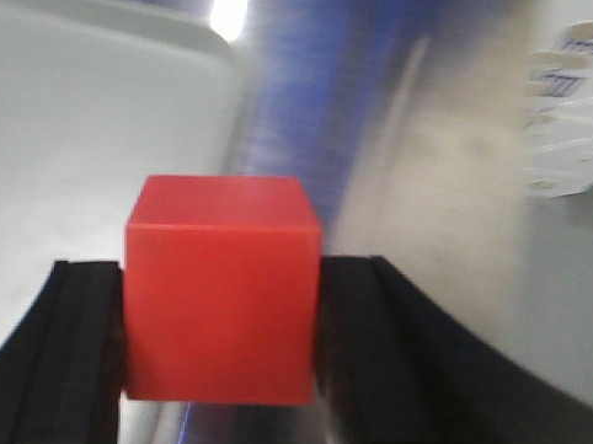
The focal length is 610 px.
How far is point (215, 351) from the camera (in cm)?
10.6
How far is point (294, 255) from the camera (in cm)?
10.2
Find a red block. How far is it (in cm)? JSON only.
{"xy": [224, 251], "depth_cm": 10.2}
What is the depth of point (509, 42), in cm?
30.2
